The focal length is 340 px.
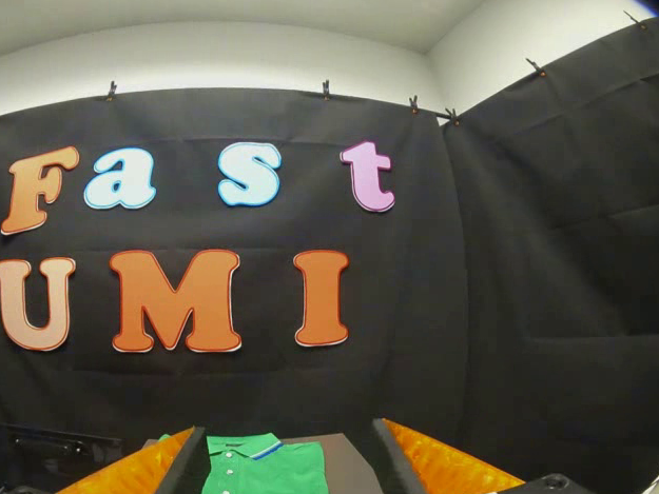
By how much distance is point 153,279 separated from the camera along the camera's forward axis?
0.872 m

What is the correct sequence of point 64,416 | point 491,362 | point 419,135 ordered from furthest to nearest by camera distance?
point 419,135 → point 491,362 → point 64,416

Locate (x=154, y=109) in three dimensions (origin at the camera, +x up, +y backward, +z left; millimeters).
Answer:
(610, -1033, 614)

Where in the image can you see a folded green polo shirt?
(262, 489)

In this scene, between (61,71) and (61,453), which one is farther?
(61,71)

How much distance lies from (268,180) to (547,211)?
89.4 centimetres

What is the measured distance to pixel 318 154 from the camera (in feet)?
3.755

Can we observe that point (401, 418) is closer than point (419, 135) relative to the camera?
Yes

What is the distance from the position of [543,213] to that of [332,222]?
685mm

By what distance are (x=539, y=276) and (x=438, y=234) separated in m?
0.401

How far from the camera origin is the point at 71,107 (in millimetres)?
932

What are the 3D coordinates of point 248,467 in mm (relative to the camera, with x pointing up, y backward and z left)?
(-361, -378, 107)

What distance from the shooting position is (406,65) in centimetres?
184.6

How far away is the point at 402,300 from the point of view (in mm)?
1087

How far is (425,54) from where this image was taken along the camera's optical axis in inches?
77.54

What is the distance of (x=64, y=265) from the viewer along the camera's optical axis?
0.793m

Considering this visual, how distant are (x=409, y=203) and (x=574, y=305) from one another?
2.255 ft

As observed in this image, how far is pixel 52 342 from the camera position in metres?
0.724
